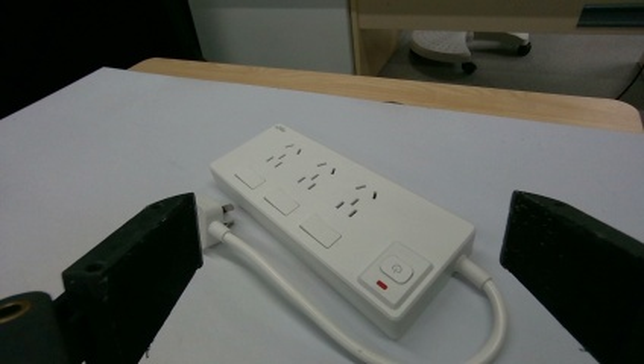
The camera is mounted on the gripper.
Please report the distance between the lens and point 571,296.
~7.4 centimetres.
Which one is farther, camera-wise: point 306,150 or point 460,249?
Point 306,150.
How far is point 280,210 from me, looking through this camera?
~24.5 centimetres.
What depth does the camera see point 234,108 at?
~42.5 centimetres.
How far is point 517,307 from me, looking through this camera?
~19.5 centimetres.
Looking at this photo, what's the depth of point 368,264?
~20.2 centimetres.
